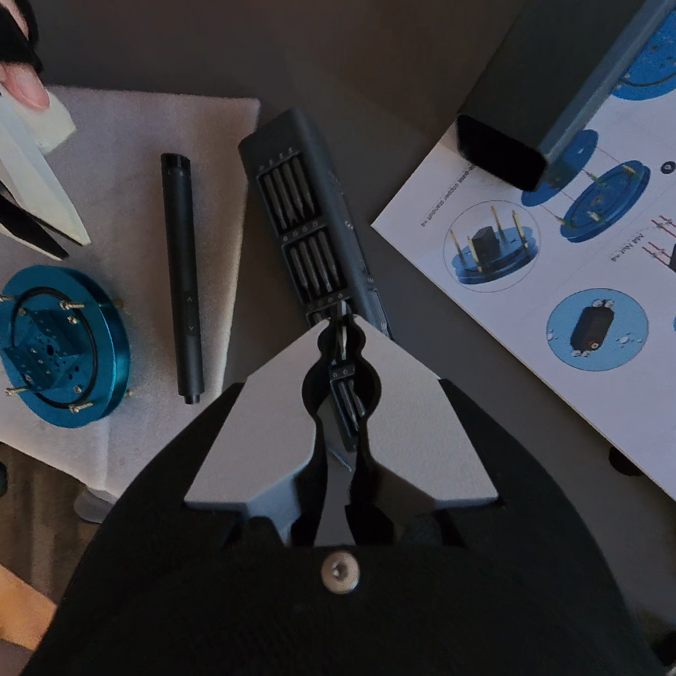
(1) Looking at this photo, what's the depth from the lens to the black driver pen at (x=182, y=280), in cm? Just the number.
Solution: 21
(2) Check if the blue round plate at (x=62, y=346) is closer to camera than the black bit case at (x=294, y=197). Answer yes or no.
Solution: No.
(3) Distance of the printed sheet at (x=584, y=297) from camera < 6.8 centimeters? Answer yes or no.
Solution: No.
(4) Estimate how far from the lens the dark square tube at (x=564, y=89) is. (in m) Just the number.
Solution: 0.11
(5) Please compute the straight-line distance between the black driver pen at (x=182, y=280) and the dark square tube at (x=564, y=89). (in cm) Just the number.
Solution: 21
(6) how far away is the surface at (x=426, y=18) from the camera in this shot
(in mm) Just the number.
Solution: 166
